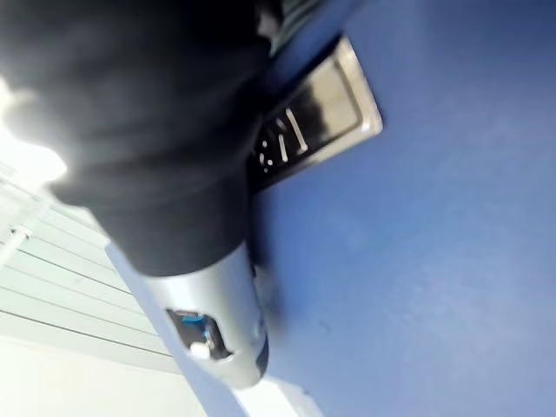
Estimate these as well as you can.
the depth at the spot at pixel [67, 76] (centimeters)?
About 7 centimeters
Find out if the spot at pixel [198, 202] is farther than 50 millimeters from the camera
Yes
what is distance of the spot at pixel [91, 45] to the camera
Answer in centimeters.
About 7 centimeters
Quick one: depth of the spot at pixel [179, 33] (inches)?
About 3 inches
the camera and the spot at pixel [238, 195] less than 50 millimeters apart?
No
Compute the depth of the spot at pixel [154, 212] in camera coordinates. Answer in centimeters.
About 10 centimeters
